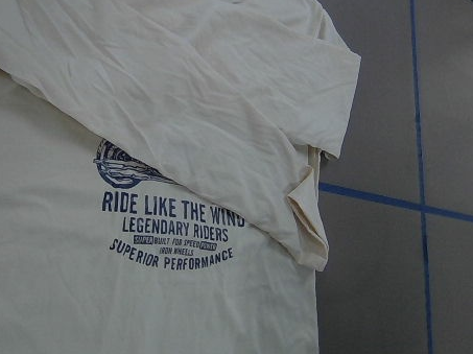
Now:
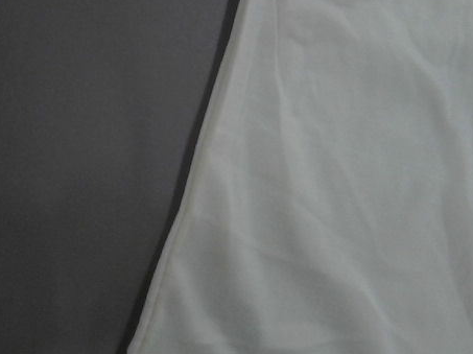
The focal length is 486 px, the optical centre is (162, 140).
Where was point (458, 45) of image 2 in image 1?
[46, 300]
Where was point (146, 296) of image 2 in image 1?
out of view
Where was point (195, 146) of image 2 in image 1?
out of view
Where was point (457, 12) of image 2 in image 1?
[44, 281]
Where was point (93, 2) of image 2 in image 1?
out of view
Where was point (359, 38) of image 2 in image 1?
out of view
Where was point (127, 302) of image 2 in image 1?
out of view
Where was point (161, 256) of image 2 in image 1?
out of view
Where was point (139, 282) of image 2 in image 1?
out of view
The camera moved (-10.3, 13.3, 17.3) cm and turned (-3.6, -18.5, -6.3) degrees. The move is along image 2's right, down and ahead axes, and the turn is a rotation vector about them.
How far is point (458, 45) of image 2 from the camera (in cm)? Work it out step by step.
Match in image 1: (46, 300)
Lens distortion: small
Without the rotation = (46, 300) rotated by (3.6, 18.5, 6.3) degrees = (191, 258)
Parallax in x = 191 - 458 = -267 px
Pixels from centre = 191 - 162 = 29 px
Depth = (focal length · move right - pixels from centre · move ahead) / parallax = (486 · (-10.3) - 29 · 17.3) / (-267) = (-5005.8 - 501.7) / (-267) = -5507.5 / (-267) = 20.6 cm
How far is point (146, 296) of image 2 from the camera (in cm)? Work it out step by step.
Match in image 1: out of view, so can't triangulate
Estimated depth ≈ 16.2 cm
